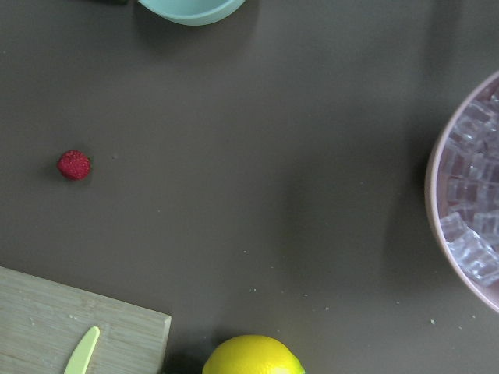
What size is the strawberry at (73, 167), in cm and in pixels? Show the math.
Physical size ≈ 3.0 cm
Opposite edges: (68, 178), (80, 152)
Size in pixels = sqrt((80 - 68)^2 + (178 - 152)^2) = 29 px
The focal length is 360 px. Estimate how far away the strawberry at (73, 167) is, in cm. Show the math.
Distance = focal length * physical size / size in pixels = 360 * 3.0 / 29 = 37.2 cm
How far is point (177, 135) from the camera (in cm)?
37.8
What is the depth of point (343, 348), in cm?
35.2
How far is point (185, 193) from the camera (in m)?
0.377
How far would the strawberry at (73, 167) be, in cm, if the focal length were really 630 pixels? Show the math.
Distance = focal length * physical size / size in pixels = 630 * 3.0 / 29 = 65.2 cm
